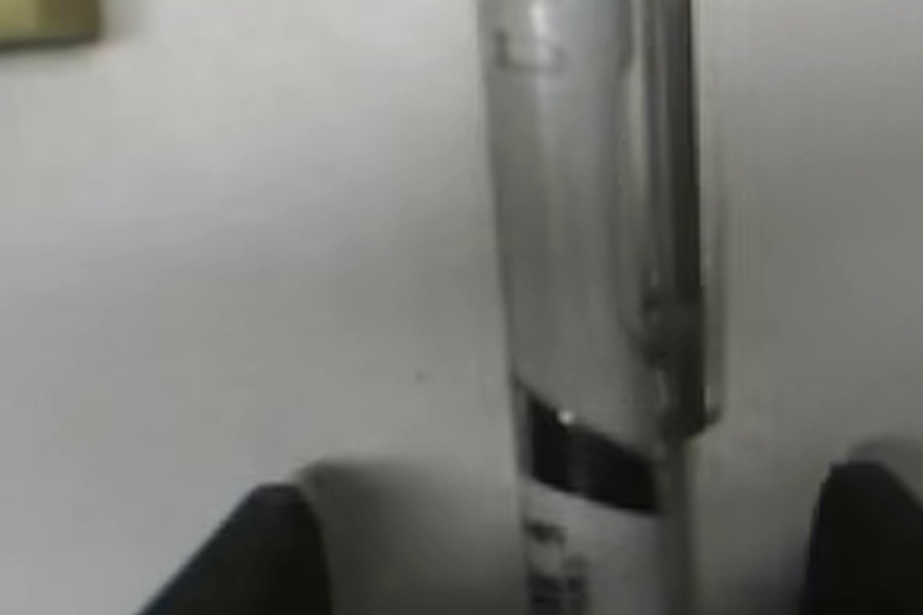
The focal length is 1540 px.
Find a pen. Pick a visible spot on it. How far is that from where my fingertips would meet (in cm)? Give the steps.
Where the fingertips would meet: at (571, 601), depth ~ 12.1 cm
Pen: at (601, 371), depth ~ 11.1 cm
Ahead = object depth - fingertip depth = 11.1 - 12.1 = -1.0 cm
Right of the fingertips ~ 0.2 cm
Down from the fingertips ~ -1.9 cm
Total distance = sqrt(ahead**2 + right**2 + down**2) = sqrt((-1.0)**2 + 0.2**2 + (-1.9)**2) = 2.2 cm
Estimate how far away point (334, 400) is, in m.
0.119
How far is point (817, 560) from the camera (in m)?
0.115
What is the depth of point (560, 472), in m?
0.111
